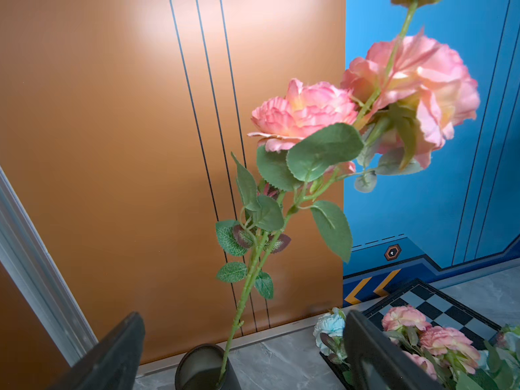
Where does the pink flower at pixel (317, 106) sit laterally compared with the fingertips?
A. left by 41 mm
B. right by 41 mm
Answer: B
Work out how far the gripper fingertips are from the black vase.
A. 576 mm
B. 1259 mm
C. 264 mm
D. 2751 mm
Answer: C
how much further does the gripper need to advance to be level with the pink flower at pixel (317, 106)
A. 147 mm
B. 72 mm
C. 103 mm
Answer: B
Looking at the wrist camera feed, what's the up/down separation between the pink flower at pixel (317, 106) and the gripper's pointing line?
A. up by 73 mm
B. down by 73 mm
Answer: A
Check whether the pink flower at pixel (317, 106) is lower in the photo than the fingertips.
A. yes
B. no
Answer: B
